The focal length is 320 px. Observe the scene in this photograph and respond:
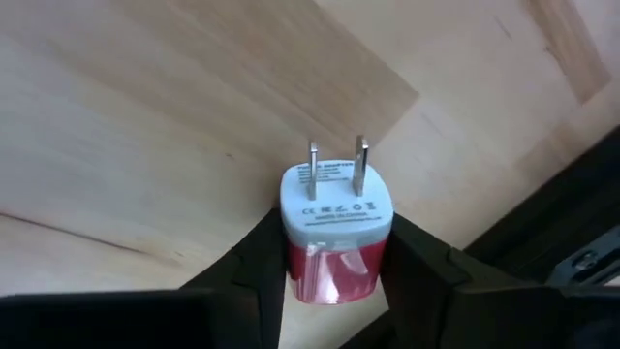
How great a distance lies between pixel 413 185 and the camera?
0.11 m

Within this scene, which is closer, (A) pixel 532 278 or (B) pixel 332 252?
(B) pixel 332 252

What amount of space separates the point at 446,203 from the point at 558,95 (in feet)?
0.17

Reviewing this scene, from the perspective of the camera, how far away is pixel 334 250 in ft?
0.27

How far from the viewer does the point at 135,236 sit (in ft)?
0.33

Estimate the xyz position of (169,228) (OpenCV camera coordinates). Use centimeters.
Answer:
(-4.5, 1.8, 10.1)

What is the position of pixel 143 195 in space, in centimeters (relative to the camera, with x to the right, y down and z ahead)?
(-4.8, 0.7, 9.2)

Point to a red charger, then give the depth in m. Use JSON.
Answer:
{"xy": [333, 271], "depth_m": 0.087}

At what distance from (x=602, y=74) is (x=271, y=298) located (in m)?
0.12

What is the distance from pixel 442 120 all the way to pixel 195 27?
0.243ft

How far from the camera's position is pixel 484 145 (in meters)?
0.11

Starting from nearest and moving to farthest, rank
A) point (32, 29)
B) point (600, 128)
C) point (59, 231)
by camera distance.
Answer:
1. point (32, 29)
2. point (59, 231)
3. point (600, 128)

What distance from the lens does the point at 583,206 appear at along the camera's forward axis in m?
0.12

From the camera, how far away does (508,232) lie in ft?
0.44

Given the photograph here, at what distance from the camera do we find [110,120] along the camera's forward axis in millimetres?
77

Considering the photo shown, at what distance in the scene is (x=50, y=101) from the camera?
2.82 inches

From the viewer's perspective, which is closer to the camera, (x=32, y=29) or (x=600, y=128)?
(x=32, y=29)

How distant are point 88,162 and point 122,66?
0.03 meters
